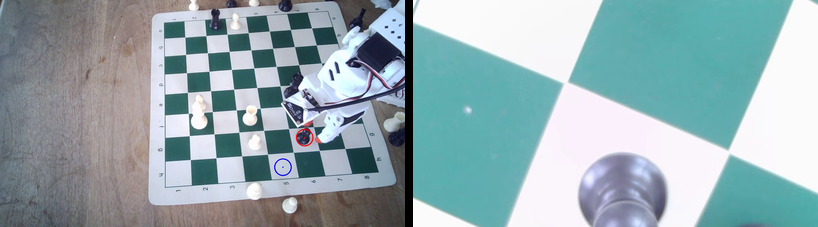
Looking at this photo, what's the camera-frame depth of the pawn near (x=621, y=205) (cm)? Roughly 10.3cm from the viewpoint.
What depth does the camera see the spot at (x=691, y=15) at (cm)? Depth: 12.1cm.
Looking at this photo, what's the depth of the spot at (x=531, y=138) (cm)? I'd estimate 12.4cm.
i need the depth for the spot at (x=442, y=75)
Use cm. 12.2cm from the camera.
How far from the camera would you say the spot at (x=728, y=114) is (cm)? Close to 12.4cm.
